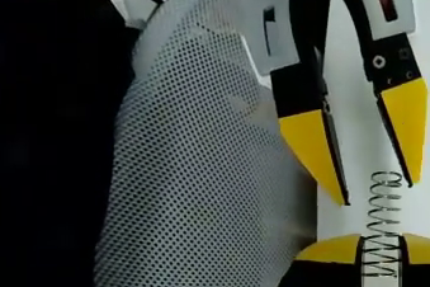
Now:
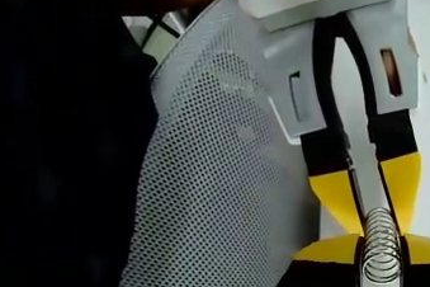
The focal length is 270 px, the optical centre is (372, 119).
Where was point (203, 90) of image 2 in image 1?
[187, 54]
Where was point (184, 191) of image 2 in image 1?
[167, 160]
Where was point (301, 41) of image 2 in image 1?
out of view
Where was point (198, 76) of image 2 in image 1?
[181, 39]
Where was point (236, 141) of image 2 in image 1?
[224, 107]
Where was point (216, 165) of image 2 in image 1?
[202, 132]
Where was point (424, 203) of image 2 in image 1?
[429, 168]
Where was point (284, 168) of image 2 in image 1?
[278, 135]
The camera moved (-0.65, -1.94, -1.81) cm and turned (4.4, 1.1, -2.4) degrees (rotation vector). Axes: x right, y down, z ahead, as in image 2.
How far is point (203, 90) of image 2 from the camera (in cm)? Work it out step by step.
Match in image 1: (187, 54)
Lens distortion: too large to triangulate
Depth by eye: about 18.3 cm
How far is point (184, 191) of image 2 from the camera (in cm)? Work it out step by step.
Match in image 1: (167, 160)
Lens distortion: too large to triangulate
Depth by eye: about 15.6 cm
